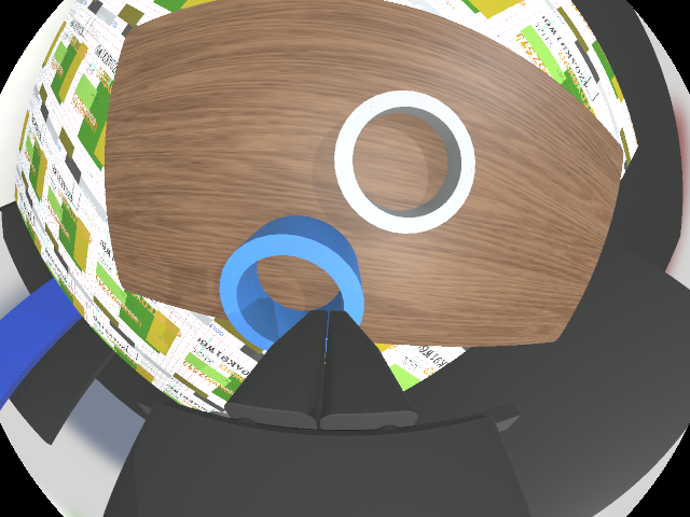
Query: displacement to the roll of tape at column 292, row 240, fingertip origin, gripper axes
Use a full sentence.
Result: The hand-frame displacement from the fingertips to the roll of tape at column 292, row 240 is 0.9 inches to the left, 0.9 inches up and 1.6 inches forward.
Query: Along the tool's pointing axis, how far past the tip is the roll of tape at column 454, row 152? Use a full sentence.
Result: Looking down the gripper's axis, the fingertips are behind the roll of tape at column 454, row 152 by 2.9 inches.
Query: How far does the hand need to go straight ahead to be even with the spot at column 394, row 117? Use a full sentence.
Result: Along the tool axis, the spot at column 394, row 117 sits beyond the tool tip by 3.5 inches.
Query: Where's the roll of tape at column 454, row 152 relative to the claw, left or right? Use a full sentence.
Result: From the hand's current position, the roll of tape at column 454, row 152 is to the right.
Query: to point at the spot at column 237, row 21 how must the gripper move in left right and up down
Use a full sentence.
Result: The end effector points straight at the spot at column 237, row 21 after shifting 3.1 inches to the left and 8.0 inches up.
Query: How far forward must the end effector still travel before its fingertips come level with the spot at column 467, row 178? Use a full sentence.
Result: The approach-axis offset between the TCP and the spot at column 467, row 178 is 2.6 inches.
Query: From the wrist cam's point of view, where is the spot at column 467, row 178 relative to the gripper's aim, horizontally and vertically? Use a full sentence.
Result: In the plane perpendicular to the gripper's axis, the tool must move to align with the spot at column 467, row 178 by 3.7 inches to the right and 2.4 inches up.
